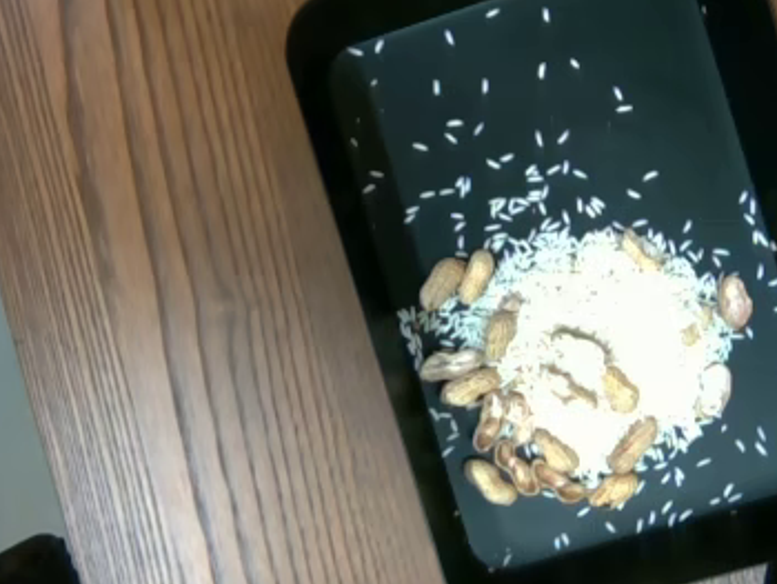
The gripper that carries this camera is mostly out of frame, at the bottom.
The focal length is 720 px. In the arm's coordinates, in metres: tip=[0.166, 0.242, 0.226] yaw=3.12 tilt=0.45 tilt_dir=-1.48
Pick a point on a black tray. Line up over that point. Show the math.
Black tray: pixel (664, 27)
Where the gripper would land: (444, 391)
Gap right in the picture ≈ 0.095 m
Gap up in the picture ≈ 0.161 m
Picture right, in the arm's axes = (cos(yaw), sin(yaw)) = (cos(3.12), sin(3.12)) = (-1.000, 0.022)
Picture up, in the arm's axes = (-sin(yaw), cos(yaw)) = (-0.022, -1.000)
Move = gap right × picture right + gap up × picture up = 0.095 × (-1.000, 0.022) + 0.161 × (-0.022, -1.000) = (-0.099, -0.159) m
Target = tip + move = (0.166, 0.242) + (-0.099, -0.159) = (0.067, 0.083) m
Distance to move = √((-0.099)² + (-0.159)²) = 0.187 m
Already lined up (within 0.02 m)? 0.187 ≥ 0.02, so no
